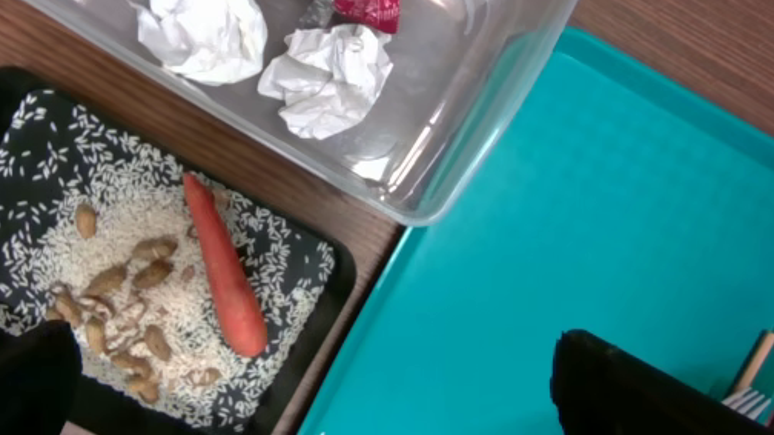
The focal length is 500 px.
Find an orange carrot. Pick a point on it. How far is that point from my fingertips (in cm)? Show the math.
Where the fingertips would meet: pixel (313, 349), depth ~ 9.5 cm
Orange carrot: pixel (240, 311), depth ~ 32.8 cm
Forward = object depth - fingertip depth = 32.8 - 9.5 = 23.3 cm
Right of the fingertips ~ -5.1 cm
Down from the fingertips ~ 5.8 cm
Distance = sqrt(forward**2 + right**2 + down**2) = sqrt(23.3**2 + (-5.1)**2 + 5.8**2) = 24.5 cm
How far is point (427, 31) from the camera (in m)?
0.354
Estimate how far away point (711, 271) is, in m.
0.372
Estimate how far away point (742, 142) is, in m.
0.363
